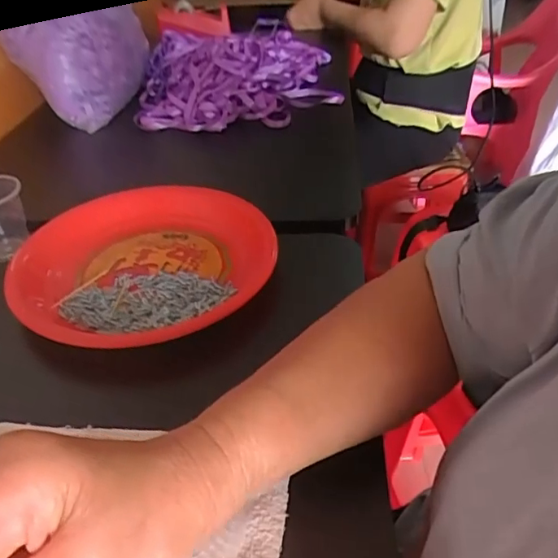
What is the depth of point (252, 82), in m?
0.73
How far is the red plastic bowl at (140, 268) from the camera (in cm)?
46.5
